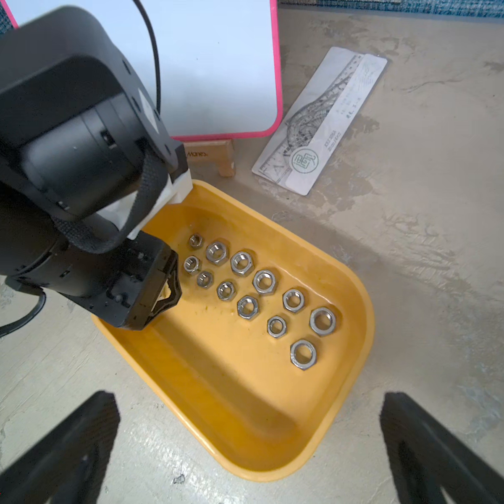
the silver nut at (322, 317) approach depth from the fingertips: 6 in
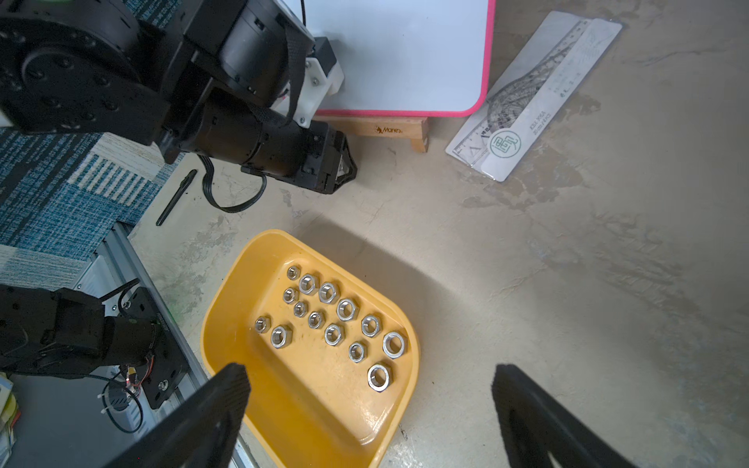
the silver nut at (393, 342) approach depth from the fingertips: 6 in
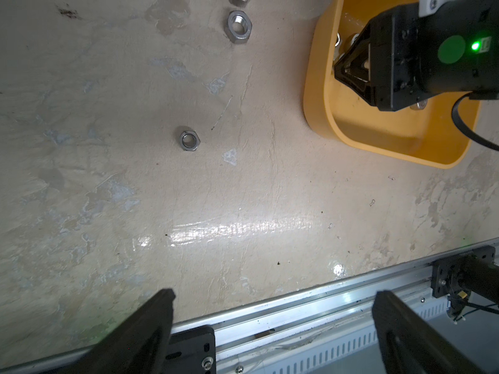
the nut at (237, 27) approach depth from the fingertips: 8 in
